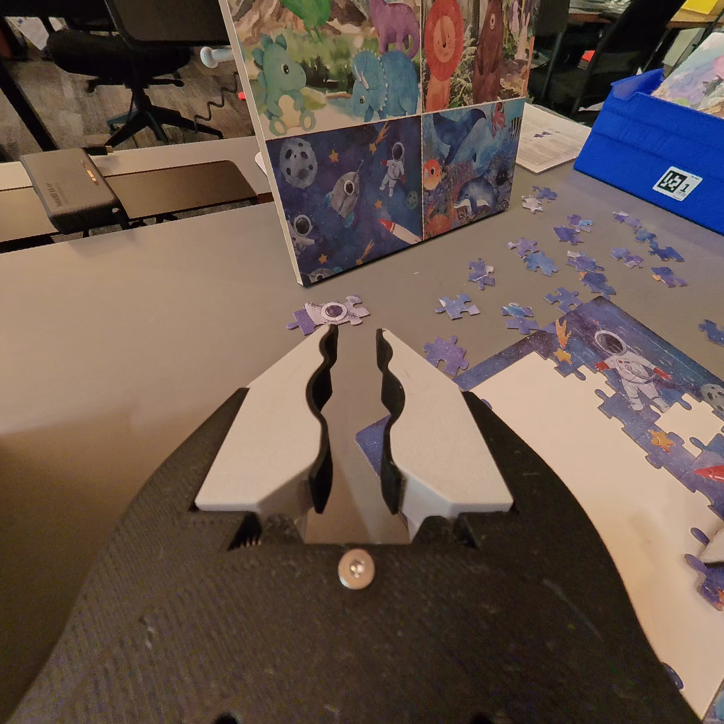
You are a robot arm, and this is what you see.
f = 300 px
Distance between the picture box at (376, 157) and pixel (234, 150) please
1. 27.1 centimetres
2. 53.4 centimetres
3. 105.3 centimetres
1.

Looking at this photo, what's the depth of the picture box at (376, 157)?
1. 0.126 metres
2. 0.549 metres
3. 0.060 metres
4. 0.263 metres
4.

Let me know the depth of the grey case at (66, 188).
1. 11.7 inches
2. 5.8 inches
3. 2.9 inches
1.

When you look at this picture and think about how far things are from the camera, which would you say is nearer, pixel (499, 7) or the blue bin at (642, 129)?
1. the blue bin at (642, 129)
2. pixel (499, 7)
2.

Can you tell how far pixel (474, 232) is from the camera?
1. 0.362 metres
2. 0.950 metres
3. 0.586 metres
1.

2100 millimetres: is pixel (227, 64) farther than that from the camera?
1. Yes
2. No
1.

